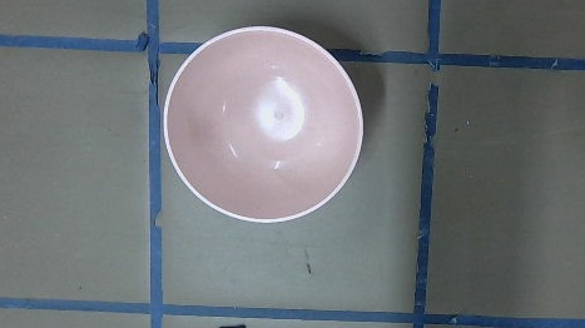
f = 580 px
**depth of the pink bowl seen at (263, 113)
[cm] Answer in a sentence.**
The pink bowl seen at (263, 113) has a depth from the camera of 49.6 centimetres.

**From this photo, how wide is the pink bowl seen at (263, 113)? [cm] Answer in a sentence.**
To fit around the pink bowl seen at (263, 113), the fingers should spread 15.0 centimetres.

